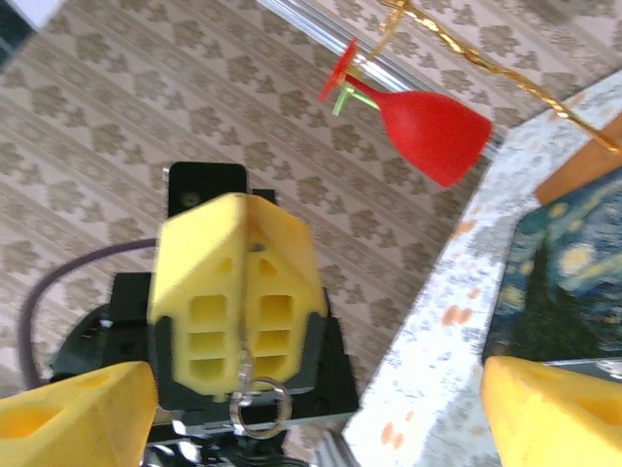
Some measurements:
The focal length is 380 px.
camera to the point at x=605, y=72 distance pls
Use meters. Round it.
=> In camera coordinates, the point at x=605, y=72 has a depth of 0.60 meters.
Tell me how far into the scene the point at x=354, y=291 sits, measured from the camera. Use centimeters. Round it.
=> The distance from the camera to the point at x=354, y=291 is 81 centimeters.
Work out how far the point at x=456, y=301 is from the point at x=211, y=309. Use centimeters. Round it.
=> The point at x=456, y=301 and the point at x=211, y=309 sit about 57 centimeters from each other.
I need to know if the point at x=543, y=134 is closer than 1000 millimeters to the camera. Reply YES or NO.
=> YES
